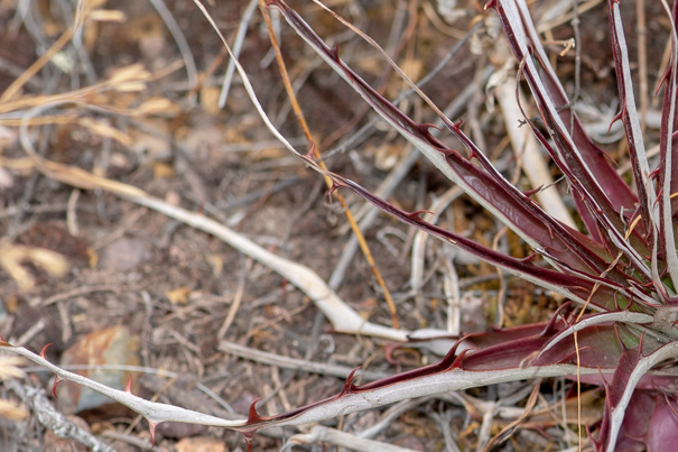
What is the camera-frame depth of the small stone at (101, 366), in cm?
121.4
